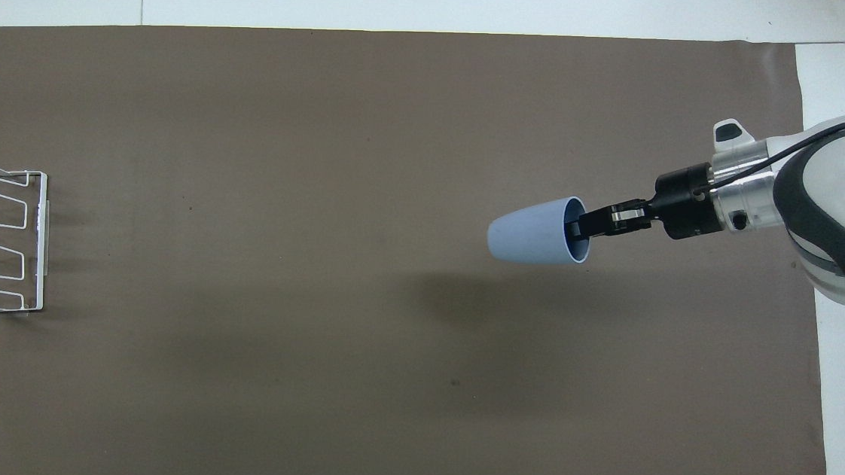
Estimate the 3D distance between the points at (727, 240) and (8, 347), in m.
1.196
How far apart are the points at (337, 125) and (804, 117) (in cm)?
79.9
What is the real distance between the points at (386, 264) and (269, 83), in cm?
37.1
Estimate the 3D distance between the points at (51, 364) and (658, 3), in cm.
119.7
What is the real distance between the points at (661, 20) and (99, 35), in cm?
97.5
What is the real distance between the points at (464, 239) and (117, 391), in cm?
61.6
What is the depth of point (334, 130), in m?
0.876
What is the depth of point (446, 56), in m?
0.882
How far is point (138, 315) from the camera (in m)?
0.839
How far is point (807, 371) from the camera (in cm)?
84.1
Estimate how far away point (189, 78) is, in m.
0.877
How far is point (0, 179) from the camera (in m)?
0.850
